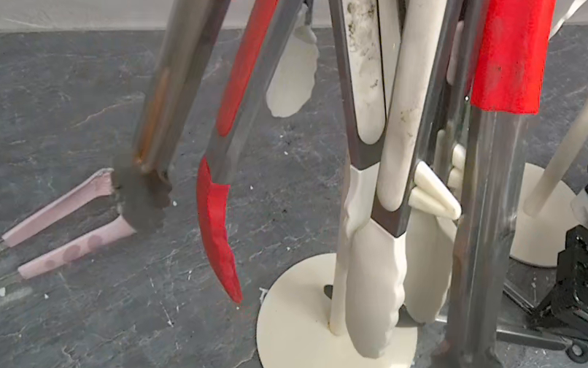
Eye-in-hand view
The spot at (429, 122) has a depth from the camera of 19 cm.
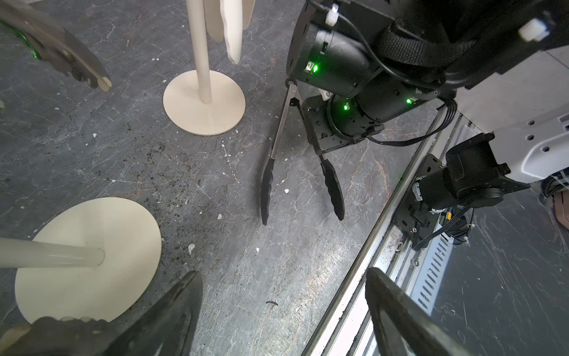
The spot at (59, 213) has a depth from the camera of 25 cm.
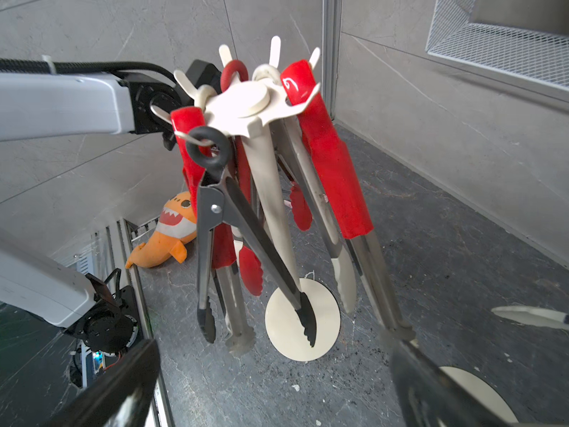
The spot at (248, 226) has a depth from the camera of 16 cm.
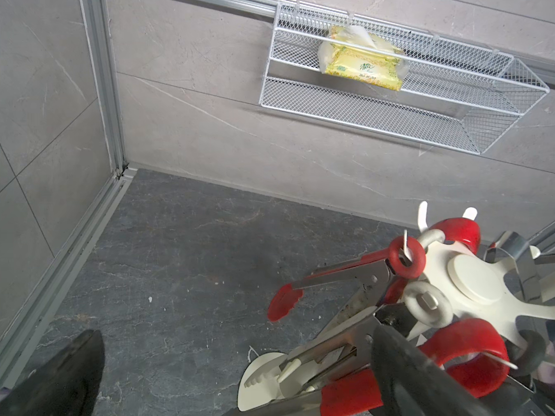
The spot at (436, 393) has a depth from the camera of 8 cm.
